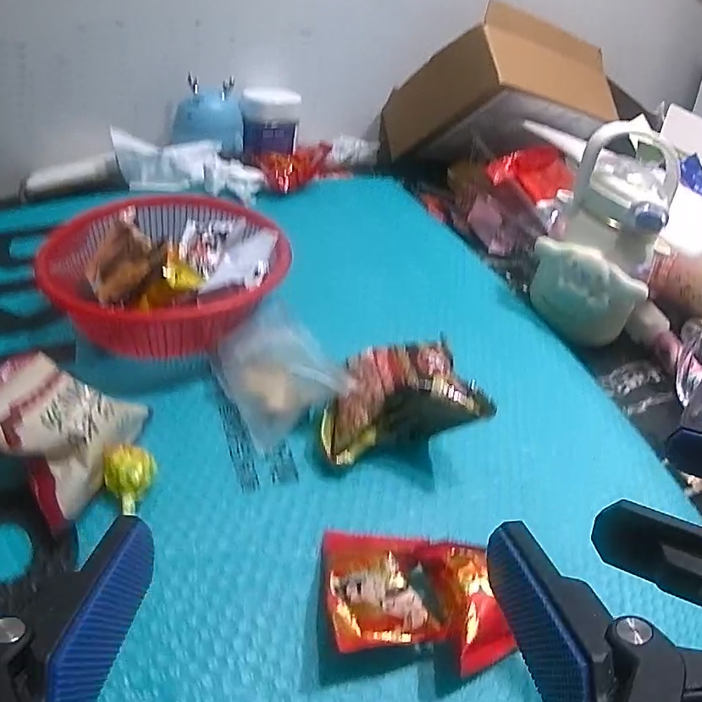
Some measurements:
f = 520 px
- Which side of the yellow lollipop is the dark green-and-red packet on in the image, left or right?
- right
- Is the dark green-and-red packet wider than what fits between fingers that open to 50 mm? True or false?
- true
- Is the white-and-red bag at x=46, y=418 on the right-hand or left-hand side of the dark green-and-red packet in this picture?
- left
